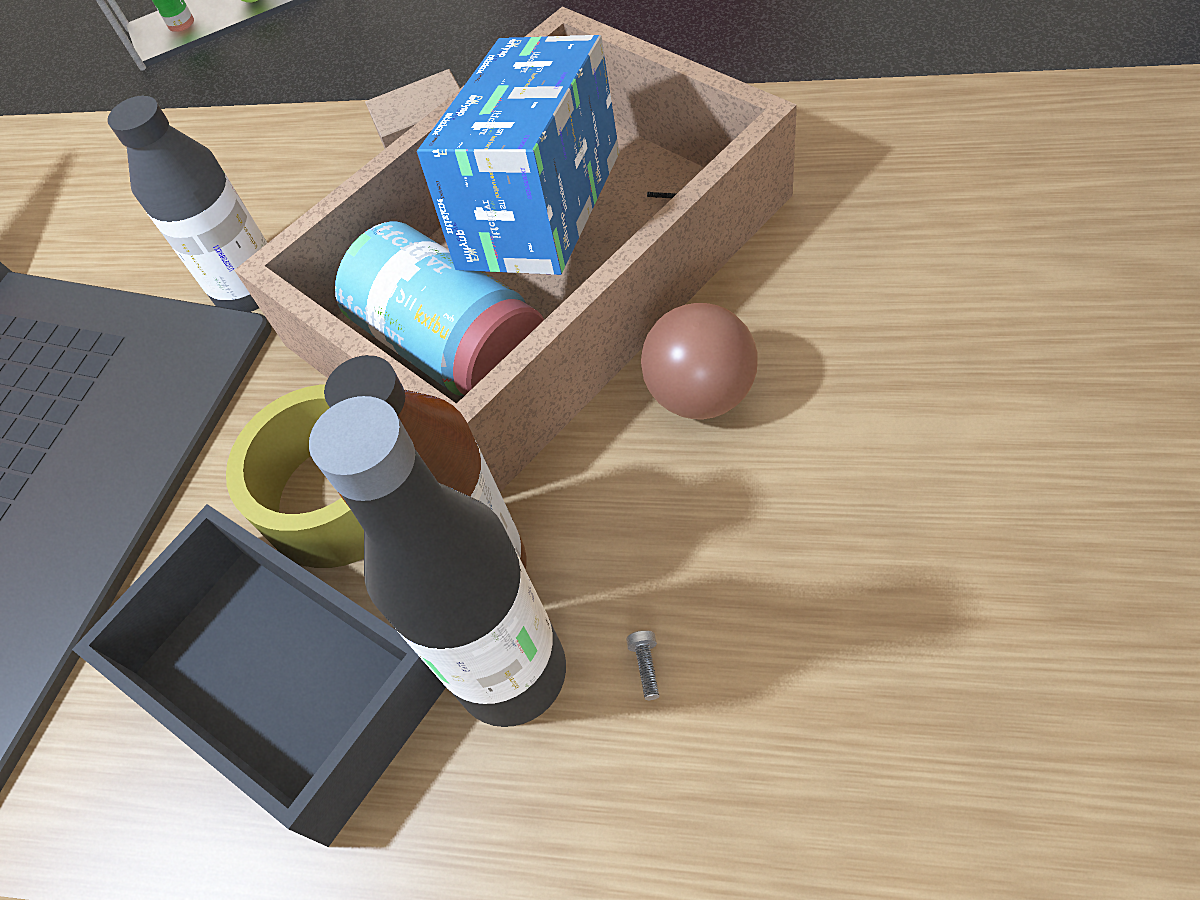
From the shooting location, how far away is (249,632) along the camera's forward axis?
529 millimetres

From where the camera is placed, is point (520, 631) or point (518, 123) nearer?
point (520, 631)

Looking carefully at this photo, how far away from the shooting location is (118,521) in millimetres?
570

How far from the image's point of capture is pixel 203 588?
0.541 m

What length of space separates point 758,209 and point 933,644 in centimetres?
30.1

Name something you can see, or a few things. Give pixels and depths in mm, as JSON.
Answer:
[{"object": "box", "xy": [523, 154], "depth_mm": 485}, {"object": "bolt", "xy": [645, 661], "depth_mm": 480}]

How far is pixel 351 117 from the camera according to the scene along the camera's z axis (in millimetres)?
762

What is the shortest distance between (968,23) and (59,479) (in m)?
1.988

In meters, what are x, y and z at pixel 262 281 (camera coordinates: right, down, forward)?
(-0.203, -0.101, 0.570)

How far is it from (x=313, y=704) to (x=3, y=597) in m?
0.209

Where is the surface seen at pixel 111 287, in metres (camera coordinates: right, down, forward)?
(-0.358, -0.119, 0.696)

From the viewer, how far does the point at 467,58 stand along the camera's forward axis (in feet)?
7.049

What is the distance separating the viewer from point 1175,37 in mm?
1868

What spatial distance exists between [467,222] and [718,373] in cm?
16.3

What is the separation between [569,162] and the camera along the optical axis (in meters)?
0.533

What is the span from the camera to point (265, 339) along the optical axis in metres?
0.643

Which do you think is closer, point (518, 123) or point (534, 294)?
point (518, 123)

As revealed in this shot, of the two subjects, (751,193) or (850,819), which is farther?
(751,193)
